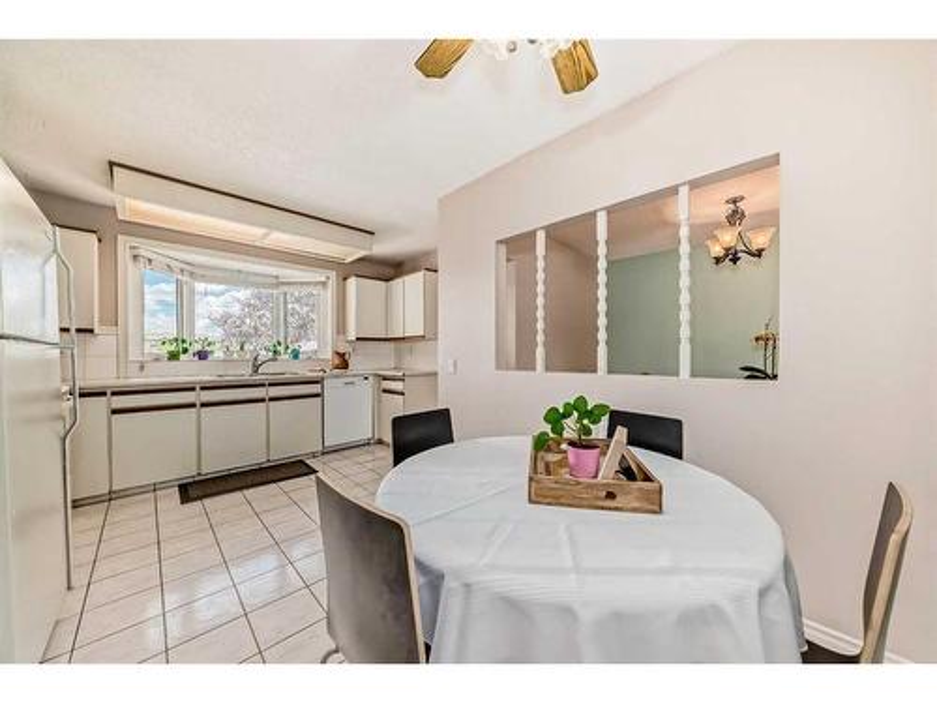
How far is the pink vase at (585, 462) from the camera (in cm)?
112.0
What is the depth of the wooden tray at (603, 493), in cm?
97.5
